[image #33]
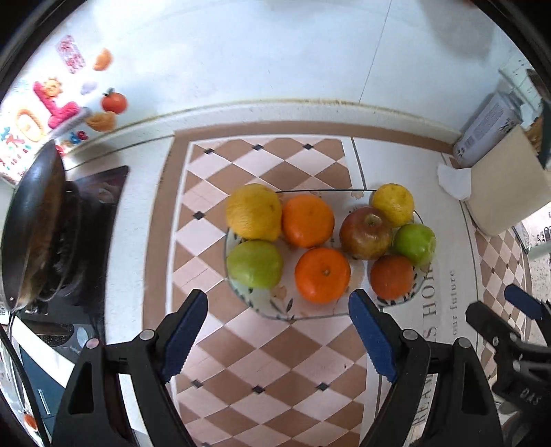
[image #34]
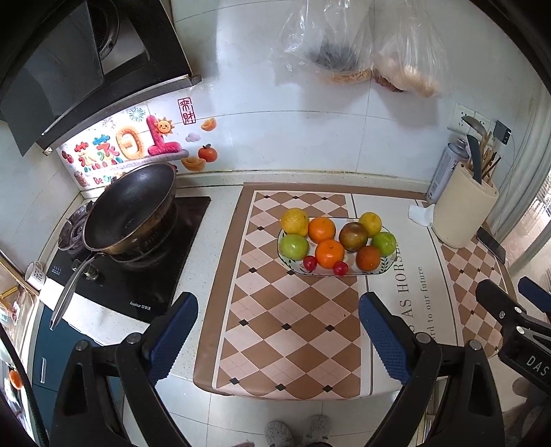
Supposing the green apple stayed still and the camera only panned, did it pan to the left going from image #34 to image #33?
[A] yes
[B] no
A
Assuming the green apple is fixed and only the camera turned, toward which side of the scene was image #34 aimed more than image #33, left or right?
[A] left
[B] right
B
